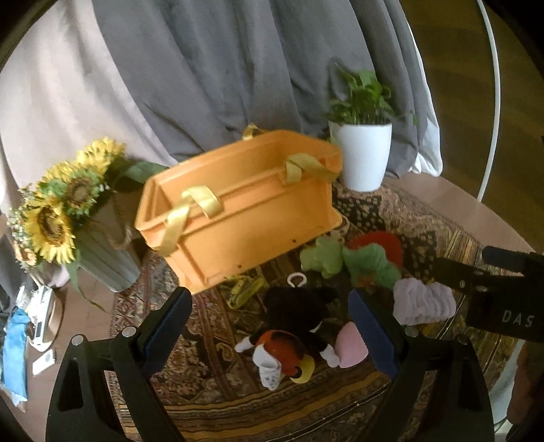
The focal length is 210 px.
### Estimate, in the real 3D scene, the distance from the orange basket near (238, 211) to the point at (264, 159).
Roughly 20.5 centimeters

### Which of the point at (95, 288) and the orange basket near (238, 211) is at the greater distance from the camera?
The point at (95, 288)

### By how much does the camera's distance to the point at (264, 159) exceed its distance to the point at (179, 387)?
Roughly 22.6 centimeters

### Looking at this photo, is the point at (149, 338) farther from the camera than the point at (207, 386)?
No

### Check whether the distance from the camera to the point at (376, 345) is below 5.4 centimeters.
No

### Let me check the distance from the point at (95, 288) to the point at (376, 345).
Roughly 53.8 centimeters

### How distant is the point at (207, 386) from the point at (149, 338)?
Roughly 19.2 centimeters

